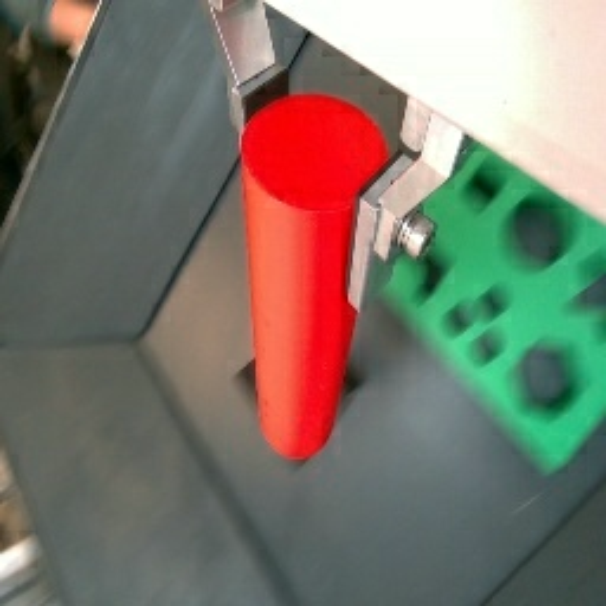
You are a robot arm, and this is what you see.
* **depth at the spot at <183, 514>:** 0.495m
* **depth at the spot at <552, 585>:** 0.340m
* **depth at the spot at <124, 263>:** 0.548m
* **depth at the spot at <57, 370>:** 0.559m
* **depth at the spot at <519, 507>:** 0.375m
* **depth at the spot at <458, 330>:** 0.375m
